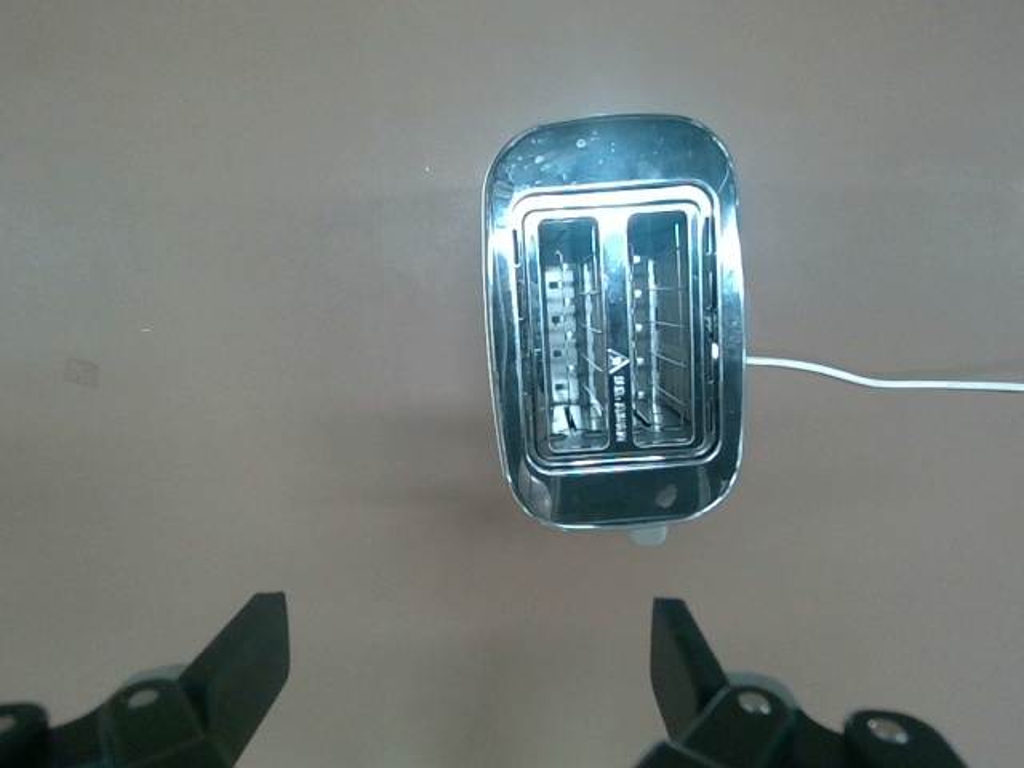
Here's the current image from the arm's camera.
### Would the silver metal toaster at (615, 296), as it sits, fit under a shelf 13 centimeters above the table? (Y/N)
N

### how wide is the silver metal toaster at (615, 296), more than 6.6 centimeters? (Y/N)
Y

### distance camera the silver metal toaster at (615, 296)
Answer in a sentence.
I'd say 37.3 centimeters.

